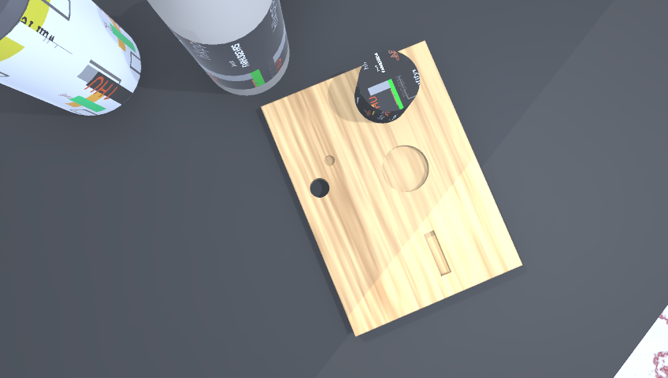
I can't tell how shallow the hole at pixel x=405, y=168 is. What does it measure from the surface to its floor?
around 5 mm
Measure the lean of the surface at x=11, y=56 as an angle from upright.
around 0°
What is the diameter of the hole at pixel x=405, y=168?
around 31 mm
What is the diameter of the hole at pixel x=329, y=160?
around 7 mm
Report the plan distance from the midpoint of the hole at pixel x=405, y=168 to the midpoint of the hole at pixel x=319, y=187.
around 58 mm
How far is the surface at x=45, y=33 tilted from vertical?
around 0°
